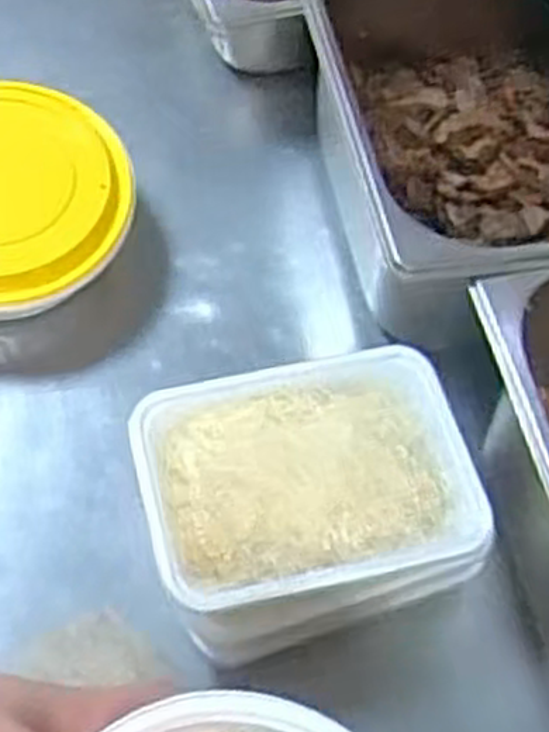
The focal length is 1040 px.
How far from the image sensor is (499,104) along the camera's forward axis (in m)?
0.730

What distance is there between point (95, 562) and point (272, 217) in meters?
0.263

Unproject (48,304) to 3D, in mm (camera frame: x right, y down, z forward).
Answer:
(-146, -39, 670)

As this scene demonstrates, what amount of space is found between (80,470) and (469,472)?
0.221 meters

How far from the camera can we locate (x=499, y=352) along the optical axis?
1.779 ft

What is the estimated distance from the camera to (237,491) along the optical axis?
1.804 ft

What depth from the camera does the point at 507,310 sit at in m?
0.547

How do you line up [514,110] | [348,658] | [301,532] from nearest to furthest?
1. [301,532]
2. [348,658]
3. [514,110]

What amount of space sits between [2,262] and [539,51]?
0.414 m

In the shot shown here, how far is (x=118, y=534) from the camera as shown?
0.610 meters

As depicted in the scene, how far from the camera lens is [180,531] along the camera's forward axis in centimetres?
53.9

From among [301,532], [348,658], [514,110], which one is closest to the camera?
[301,532]

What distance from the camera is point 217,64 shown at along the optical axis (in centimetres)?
80.2

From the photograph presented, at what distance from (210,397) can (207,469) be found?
0.039 meters

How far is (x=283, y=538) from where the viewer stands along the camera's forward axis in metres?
0.545

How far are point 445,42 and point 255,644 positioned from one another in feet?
1.429

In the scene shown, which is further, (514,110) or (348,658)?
(514,110)

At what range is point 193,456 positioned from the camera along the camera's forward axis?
558 mm

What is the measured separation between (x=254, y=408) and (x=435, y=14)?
0.339m

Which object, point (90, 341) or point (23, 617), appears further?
point (90, 341)

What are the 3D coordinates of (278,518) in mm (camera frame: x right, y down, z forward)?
(1, 74, 547)

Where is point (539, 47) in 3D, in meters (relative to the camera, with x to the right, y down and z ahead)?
(0.192, -0.228, 0.746)
